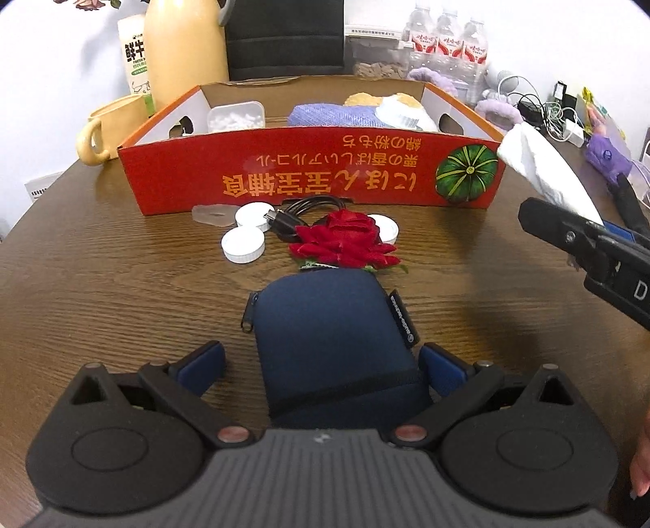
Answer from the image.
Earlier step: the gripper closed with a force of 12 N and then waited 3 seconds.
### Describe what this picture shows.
A black gripper reaches around a dark blue zip pouch on a wooden table, with a red artificial flower, white caps and a red cardboard box of items behind it.

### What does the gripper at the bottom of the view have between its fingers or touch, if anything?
a dark blue zip pouch

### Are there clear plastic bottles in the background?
Yes, several clear plastic bottles stand at the back.

### Quick one: depth of the dark blue zip pouch seen at (331, 336)? Tell me briefly.
Its depth is about 5.1 inches.

### does pixel (244, 420) sit further than 13 inches away from the lens
Reply YES or NO.
NO.

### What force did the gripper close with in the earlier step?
The gripper closed with a force of 12 N.

